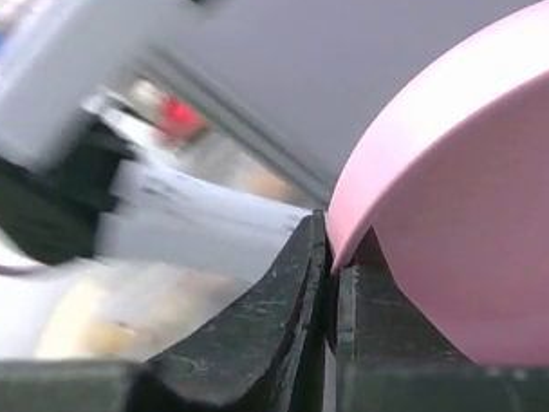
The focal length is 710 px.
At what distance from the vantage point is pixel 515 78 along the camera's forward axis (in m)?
0.10

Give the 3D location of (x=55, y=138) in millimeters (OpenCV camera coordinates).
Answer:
(-133, -42, 449)

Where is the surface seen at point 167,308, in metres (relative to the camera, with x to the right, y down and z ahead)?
(-0.164, 0.157, 1.153)

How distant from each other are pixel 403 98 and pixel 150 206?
39.4 cm

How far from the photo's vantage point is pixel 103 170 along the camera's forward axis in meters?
0.50

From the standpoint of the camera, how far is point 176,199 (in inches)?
19.96

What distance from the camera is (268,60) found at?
81.2 cm

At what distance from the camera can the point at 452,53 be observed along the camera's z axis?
0.11m

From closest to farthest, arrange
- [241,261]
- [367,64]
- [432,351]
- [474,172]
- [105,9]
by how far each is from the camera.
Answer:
[432,351]
[474,172]
[105,9]
[241,261]
[367,64]

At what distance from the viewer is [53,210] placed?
0.47 metres

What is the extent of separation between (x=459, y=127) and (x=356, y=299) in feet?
0.09

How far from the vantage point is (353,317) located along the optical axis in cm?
9.3

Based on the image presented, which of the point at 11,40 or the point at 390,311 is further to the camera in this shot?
the point at 11,40

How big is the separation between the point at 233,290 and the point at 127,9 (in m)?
0.69

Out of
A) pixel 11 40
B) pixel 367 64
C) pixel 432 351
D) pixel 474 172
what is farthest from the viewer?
pixel 367 64

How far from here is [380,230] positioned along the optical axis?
14.3 cm

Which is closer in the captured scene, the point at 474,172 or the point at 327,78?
the point at 474,172

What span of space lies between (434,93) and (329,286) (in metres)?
0.04

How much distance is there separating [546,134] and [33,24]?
13.16 inches

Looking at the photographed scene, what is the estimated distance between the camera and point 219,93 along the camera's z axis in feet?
2.69

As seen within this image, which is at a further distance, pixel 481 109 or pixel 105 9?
pixel 105 9

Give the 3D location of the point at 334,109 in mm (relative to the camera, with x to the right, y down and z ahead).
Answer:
(73, -116, 844)

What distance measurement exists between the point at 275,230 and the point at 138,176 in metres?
0.10
